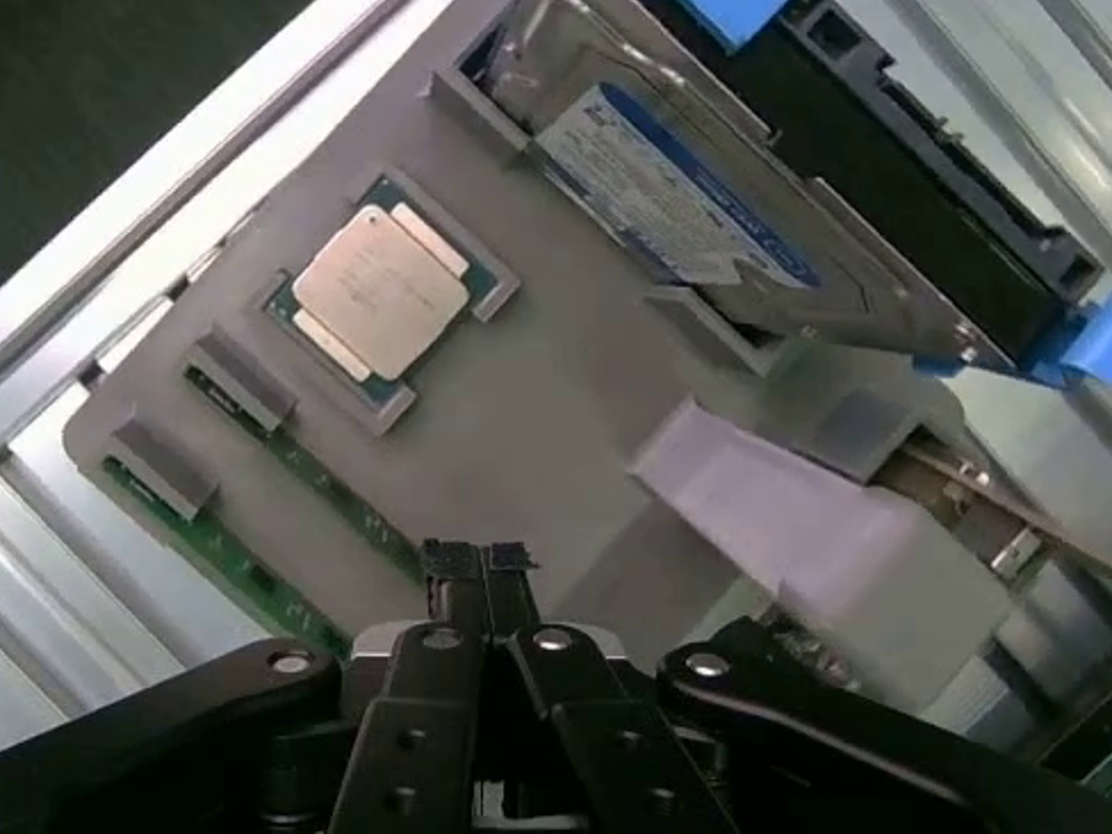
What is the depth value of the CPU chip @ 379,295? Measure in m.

0.269 meters

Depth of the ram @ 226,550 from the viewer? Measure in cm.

27.3 centimeters

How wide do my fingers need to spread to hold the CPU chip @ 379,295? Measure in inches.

1.7 inches

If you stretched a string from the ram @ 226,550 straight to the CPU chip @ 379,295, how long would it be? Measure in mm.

91 millimeters

